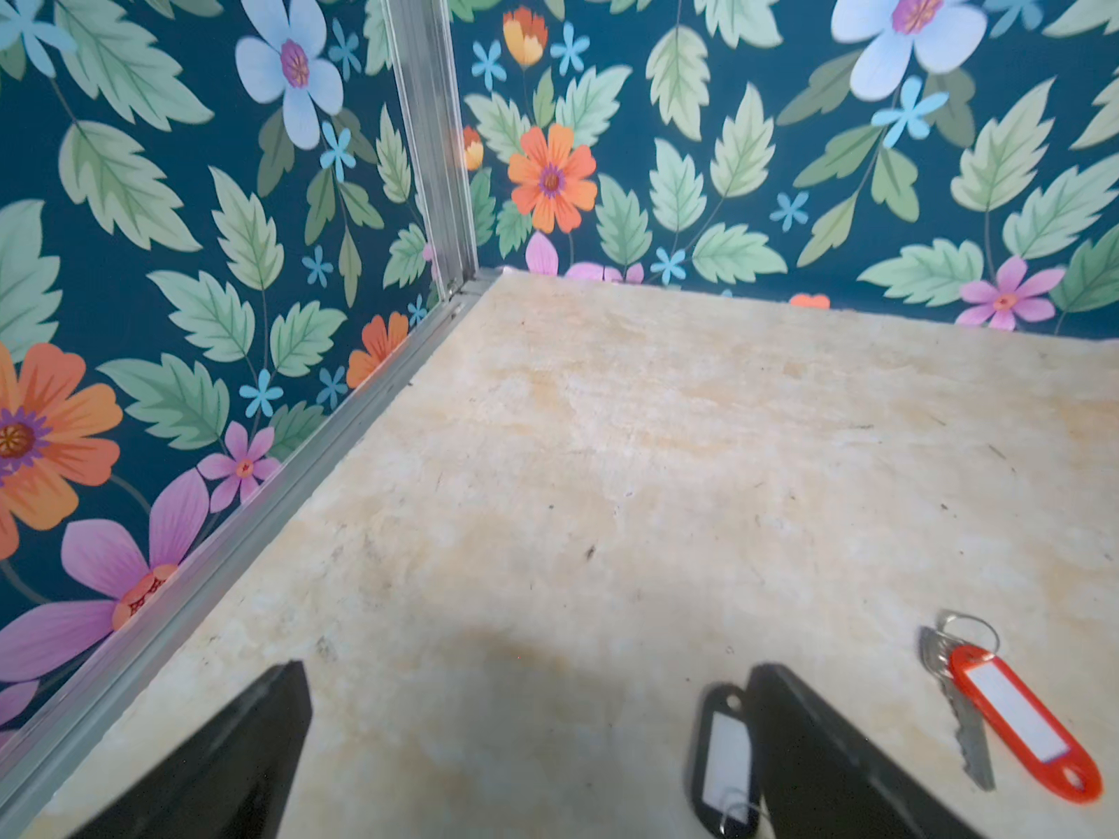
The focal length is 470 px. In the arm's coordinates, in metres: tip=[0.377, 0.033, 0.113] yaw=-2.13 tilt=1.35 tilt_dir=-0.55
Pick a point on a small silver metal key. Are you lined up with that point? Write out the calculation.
Small silver metal key: at (936, 644)
Going straight down, the gripper lands at: (556, 826)
Gap right in the picture ≈ 0.160 m
Gap up in the picture ≈ 0.054 m
Picture right, in the arm's axes = (cos(yaw), sin(yaw)) = (cos(-2.13), sin(-2.13)) = (-0.531, -0.848)
Picture up, in the arm's axes = (-sin(yaw), cos(yaw)) = (0.848, -0.531)
Move = gap right × picture right + gap up × picture up = 0.160 × (-0.531, -0.848) + 0.054 × (0.848, -0.531) = (-0.039, -0.164) m
Goal = tip + move = (0.377, 0.033) + (-0.039, -0.164) = (0.338, -0.131) m
Distance to move = √((-0.039)² + (-0.164)²) = 0.169 m
Lined up (within 0.02 m)? 0.169 ≥ 0.02, so no
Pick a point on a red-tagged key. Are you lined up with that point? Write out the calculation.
Red-tagged key: at (1043, 744)
Going straight down, the gripper lands at: (556, 826)
Gap right in the picture ≈ 0.176 m
Gap up in the picture ≈ 0.020 m
Picture right, in the arm's axes = (cos(yaw), sin(yaw)) = (cos(-2.13), sin(-2.13)) = (-0.531, -0.848)
Picture up, in the arm's axes = (-sin(yaw), cos(yaw)) = (0.848, -0.531)
Move = gap right × picture right + gap up × picture up = 0.176 × (-0.531, -0.848) + 0.020 × (0.848, -0.531) = (-0.076, -0.160) m
Goal = tip + move = (0.377, 0.033) + (-0.076, -0.160) = (0.301, -0.127) m
Distance to move = √((-0.076)² + (-0.160)²) = 0.177 m
Lined up (within 0.02 m)? 0.177 ≥ 0.02, so no
